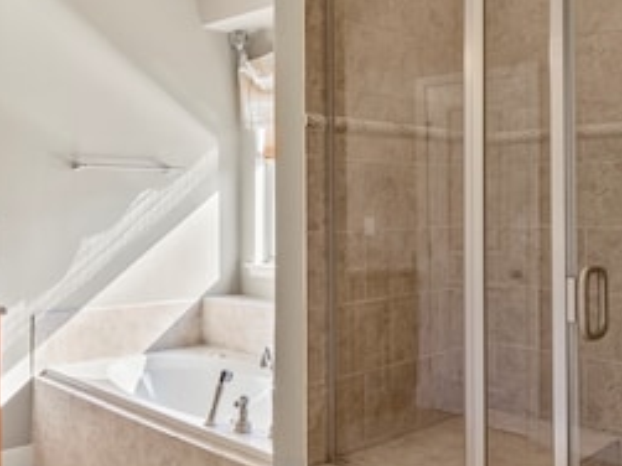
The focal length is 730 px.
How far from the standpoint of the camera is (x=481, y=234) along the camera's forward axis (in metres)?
2.24

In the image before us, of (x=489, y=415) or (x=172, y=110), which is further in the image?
(x=172, y=110)

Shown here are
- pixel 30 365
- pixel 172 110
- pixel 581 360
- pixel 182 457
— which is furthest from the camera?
pixel 172 110

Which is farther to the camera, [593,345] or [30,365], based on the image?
[30,365]

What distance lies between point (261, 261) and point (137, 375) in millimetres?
1132

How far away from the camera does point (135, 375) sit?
3.66 metres

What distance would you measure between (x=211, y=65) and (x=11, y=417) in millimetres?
2254

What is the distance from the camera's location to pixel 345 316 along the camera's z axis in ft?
7.99

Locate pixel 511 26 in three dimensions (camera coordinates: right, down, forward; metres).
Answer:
(0.51, -0.56, 2.11)

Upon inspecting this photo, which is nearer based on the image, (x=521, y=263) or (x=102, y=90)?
(x=521, y=263)

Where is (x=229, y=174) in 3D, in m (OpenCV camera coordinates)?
(-0.51, -0.36, 4.41)

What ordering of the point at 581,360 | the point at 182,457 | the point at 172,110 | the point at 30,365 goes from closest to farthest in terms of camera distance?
the point at 581,360, the point at 182,457, the point at 30,365, the point at 172,110

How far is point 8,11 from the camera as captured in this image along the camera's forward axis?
3166mm

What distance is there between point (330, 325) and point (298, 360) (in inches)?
6.0

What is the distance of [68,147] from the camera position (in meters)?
3.47

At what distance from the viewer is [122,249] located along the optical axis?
3.77 m

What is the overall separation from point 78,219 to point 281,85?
164 cm

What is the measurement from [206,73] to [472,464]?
108 inches

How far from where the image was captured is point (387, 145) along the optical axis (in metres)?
2.43

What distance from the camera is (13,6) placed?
3.19m

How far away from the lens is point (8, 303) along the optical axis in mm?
3247

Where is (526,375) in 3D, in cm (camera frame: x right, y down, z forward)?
(54, 37, 219)

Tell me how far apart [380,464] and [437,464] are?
16cm
